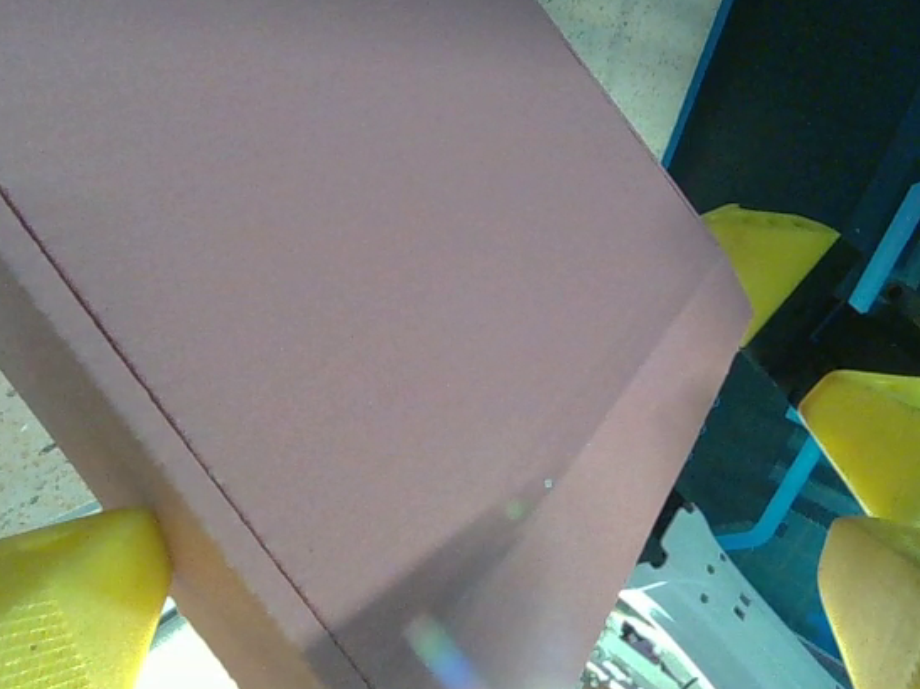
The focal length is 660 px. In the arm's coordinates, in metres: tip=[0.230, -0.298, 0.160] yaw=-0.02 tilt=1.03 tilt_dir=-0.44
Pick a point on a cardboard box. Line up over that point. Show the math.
Cardboard box: at (335, 273)
Spot straight below the gripper: (412, 495)
Offset right in the picture ≈ 0.019 m (measured parallel to the ground, though from here the point appears left of the landing spot)
Offset up in the picture ≈ 0.015 m
Picture right, in the arm's axes = (cos(yaw), sin(yaw)) = (cos(-0.02), sin(-0.02)) = (1.000, -0.020)
Picture up, in the arm's axes = (-sin(yaw), cos(yaw)) = (0.020, 1.000)
Move = offset right × picture right + offset up × picture up = 0.019 × (1.000, -0.020) + 0.015 × (0.020, 1.000) = (0.019, 0.015) m
New position = tip + move = (0.230, -0.298) + (0.019, 0.015) = (0.249, -0.283) m
Length of the move = √(0.019² + 0.015²) = 0.024 m
Lined up before the move (within 0.02 m)? 0.024 ≥ 0.02, so no
